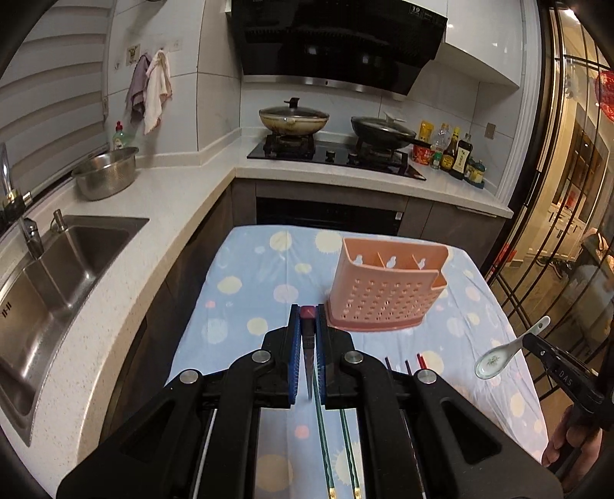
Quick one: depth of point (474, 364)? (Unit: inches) 12.5 in.
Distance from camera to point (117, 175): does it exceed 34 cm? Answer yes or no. Yes.
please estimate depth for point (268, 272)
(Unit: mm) 461 mm.
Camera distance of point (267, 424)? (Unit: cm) 23.8 cm.
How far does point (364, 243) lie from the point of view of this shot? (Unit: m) 0.340 m.
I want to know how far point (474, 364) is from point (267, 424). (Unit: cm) 36.9 cm.
